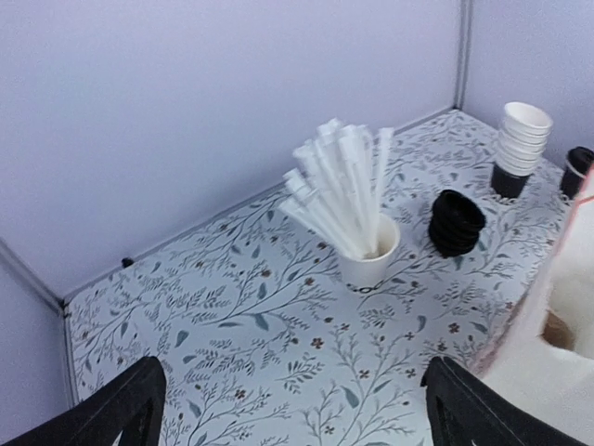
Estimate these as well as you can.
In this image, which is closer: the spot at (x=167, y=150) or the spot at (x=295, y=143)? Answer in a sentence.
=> Of the spot at (x=295, y=143) and the spot at (x=167, y=150), the one nearer the lens is the spot at (x=167, y=150).
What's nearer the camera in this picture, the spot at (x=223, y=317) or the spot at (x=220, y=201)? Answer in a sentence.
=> Between the spot at (x=220, y=201) and the spot at (x=223, y=317), the nearer to the camera turns out to be the spot at (x=223, y=317).
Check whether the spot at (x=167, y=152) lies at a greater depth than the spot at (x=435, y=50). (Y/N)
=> N
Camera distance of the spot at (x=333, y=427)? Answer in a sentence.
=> The spot at (x=333, y=427) appears at a camera distance of 33.0 centimeters.
